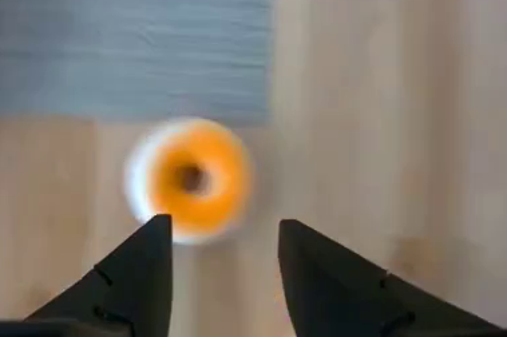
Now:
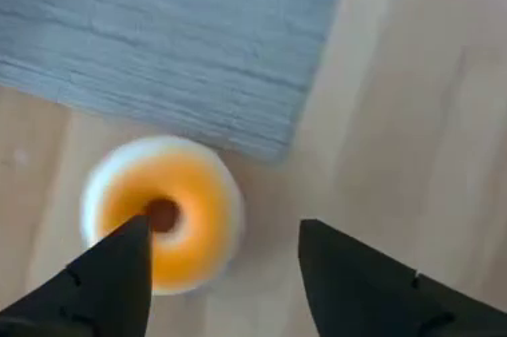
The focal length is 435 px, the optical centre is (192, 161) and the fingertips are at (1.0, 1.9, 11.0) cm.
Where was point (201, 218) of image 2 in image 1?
[227, 171]
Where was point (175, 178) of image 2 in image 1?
[201, 146]
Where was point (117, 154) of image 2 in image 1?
[148, 139]
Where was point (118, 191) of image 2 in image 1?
[160, 165]
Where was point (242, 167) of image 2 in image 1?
[243, 132]
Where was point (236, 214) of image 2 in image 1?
[250, 168]
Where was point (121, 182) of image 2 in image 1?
[161, 157]
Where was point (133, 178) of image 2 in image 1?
[169, 152]
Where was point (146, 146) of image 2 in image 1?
[172, 126]
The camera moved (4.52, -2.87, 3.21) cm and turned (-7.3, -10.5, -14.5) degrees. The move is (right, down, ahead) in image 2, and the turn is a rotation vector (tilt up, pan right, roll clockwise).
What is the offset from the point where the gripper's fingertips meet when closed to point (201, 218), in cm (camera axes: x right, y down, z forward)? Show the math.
Same point in image 1: (227, 171)
Lens distortion: small
Corrected for the turn = (227, 171) rotated by (7.3, 10.5, 14.5) degrees = (312, 134)
Disparity in x = 312 - 201 = 111 px
Pixels from centre = 312 - 192 = 120 px
Depth = (focal length · move right - pixels from centre · move ahead) / disparity = (435 · 4.52 - 120 · 3.21) / 111 = (1966.2 - 385.2) / 111 = 1581 / 111 = 14.2 cm
Right of the camera = (x - centre x) · depth / focal length = (201 - 192) · 14.2 / 435 = 0.3 cm
Down from the camera = (y - centre y) · depth / focal length = (218 - 161) · 14.2 / 435 = 1.9 cm
From the fingertips = (right, down, depth) - fingertips = (0.3, 1.9, 14.2) - (1.0, 1.9, 11.0) = (-0.7, 0.0, 3.2) cm
Between the fingers? no
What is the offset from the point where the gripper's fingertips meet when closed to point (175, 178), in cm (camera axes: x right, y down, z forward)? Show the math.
Same point in image 1: (201, 146)
Lens distortion: small
Corrected for the turn = (201, 146) rotated by (7.3, 10.5, 14.5) degrees = (293, 103)
Disparity in x = 293 - 175 = 118 px
Pixels from centre = 293 - 192 = 101 px
Depth = (focal length · move right - pixels from centre · move ahead) / disparity = (435 · 4.52 - 101 · 3.21) / 118 = (1966.2 - 324.21) / 118 = 1641.99 / 118 = 13.9 cm
Right of the camera = (x - centre x) · depth / focal length = (175 - 192) · 13.9 / 435 = -0.5 cm
Down from the camera = (y - centre y) · depth / focal length = (178 - 161) · 13.9 / 435 = 0.5 cm
From the fingertips = (right, down, depth) - fingertips = (-0.5, 0.5, 13.9) - (1.0, 1.9, 11.0) = (-1.5, -1.4, 2.9) cm
Between the fingers? no
